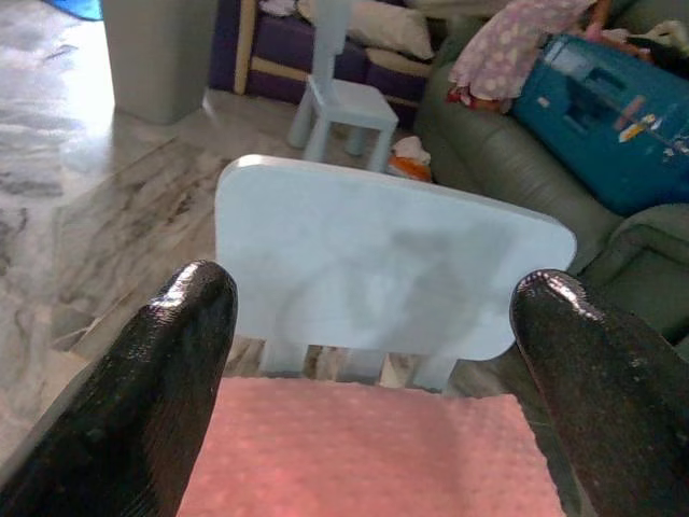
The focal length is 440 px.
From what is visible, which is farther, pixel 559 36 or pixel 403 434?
pixel 559 36

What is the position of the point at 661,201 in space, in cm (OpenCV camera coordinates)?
(67.7, -12.1, 94.4)

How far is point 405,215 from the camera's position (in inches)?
16.11

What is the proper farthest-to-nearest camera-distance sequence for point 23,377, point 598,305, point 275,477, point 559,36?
point 559,36, point 23,377, point 275,477, point 598,305

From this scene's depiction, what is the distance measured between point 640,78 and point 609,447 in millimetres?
1241

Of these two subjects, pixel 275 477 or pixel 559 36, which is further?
pixel 559 36

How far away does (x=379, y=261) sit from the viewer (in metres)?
0.430

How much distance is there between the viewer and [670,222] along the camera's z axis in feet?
2.823

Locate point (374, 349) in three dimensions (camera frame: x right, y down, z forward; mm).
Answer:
(30, 103, 495)

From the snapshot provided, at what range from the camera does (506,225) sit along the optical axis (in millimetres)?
431

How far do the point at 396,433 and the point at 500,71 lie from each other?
1.411 metres

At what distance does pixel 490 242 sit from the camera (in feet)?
1.432

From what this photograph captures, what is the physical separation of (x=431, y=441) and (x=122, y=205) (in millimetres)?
1164

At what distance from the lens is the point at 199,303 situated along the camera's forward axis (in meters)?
0.081

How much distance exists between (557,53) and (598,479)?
149.2 cm

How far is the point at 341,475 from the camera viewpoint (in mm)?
407

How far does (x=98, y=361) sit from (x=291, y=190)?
1.062ft

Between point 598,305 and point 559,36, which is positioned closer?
point 598,305

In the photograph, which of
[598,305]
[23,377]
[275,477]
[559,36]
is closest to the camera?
[598,305]

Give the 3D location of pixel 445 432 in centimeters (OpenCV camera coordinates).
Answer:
(10.6, 18.9, 47.7)

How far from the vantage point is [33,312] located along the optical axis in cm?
95.6

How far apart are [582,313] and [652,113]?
1141 mm

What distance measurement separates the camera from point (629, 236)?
0.933 metres
